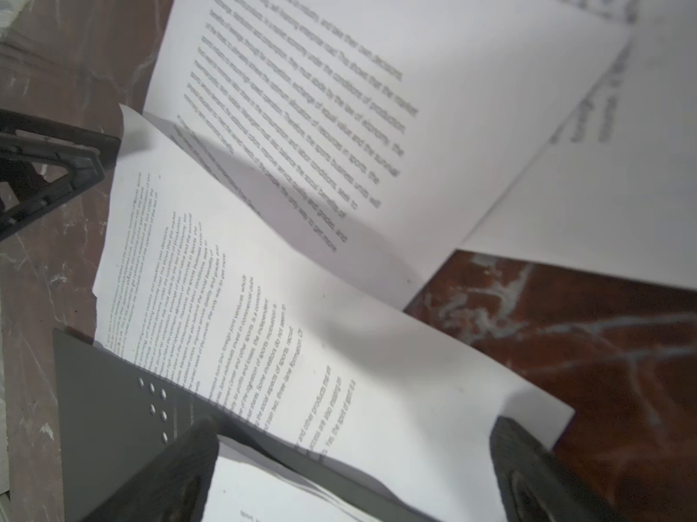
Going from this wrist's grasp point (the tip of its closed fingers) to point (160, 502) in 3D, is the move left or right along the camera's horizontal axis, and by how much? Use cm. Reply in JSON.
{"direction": "left", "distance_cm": 4.3}

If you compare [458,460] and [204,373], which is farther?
[204,373]

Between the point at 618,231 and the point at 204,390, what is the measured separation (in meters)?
0.205

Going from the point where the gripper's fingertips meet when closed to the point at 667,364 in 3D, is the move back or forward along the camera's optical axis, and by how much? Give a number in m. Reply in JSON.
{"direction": "back", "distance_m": 0.021}

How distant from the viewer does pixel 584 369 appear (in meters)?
0.082

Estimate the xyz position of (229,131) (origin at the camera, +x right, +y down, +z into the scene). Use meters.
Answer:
(-0.063, -0.065, 0.157)

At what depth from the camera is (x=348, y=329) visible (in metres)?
0.123

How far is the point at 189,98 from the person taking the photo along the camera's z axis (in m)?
0.176

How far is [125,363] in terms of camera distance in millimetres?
234

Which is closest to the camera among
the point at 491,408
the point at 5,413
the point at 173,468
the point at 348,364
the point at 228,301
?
the point at 173,468

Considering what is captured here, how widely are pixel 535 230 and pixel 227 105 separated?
15.5 cm

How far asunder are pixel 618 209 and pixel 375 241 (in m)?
0.071

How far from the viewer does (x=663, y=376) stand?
0.073 metres

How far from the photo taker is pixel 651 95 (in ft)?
0.238

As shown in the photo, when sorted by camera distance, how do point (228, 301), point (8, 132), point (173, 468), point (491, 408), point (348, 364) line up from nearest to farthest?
point (173, 468) < point (491, 408) < point (348, 364) < point (228, 301) < point (8, 132)

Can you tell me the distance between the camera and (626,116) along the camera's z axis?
75mm

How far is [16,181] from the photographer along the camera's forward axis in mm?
203

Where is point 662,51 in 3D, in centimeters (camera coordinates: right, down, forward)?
(7.6, -4.8, 7.1)

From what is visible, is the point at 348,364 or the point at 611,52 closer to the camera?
the point at 611,52

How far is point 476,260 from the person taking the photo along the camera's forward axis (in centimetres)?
9.6

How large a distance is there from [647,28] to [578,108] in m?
0.020

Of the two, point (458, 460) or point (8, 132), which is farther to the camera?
point (8, 132)

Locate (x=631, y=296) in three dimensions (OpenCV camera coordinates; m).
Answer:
(0.074, 0.009, 0.076)

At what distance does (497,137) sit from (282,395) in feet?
0.447

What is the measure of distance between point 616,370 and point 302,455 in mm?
126

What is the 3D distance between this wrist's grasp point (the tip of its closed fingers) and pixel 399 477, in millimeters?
39

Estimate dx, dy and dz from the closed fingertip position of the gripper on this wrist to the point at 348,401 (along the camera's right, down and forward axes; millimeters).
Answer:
(0, 4, 30)
